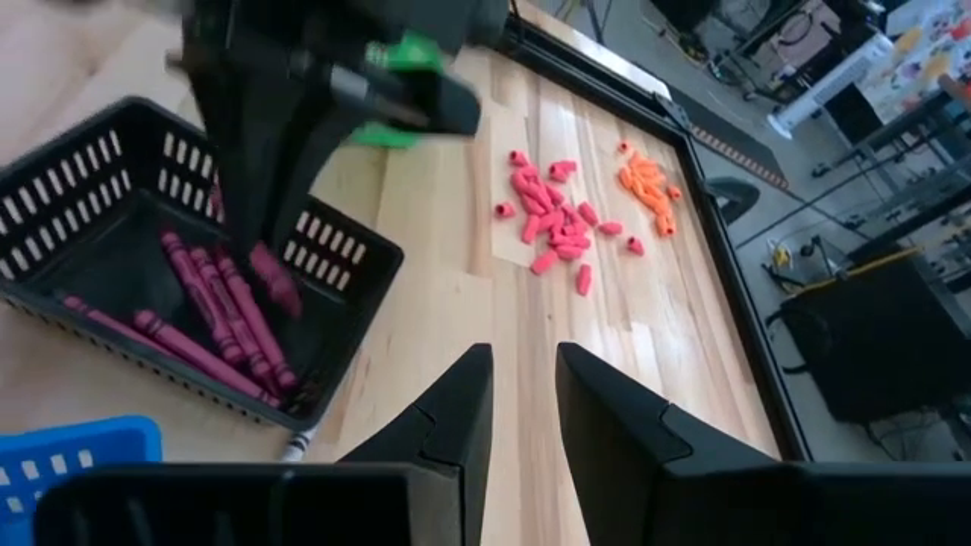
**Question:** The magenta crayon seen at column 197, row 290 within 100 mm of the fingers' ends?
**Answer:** No.

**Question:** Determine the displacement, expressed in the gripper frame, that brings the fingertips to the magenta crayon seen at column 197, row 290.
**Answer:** Left by 159 mm, then down by 39 mm, then forward by 136 mm.

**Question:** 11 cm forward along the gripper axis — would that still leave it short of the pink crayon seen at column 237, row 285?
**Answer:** Yes.

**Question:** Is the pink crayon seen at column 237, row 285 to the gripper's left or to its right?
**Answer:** Left.

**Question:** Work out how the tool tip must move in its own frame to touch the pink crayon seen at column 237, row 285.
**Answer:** Left by 145 mm, then down by 41 mm, then forward by 149 mm.

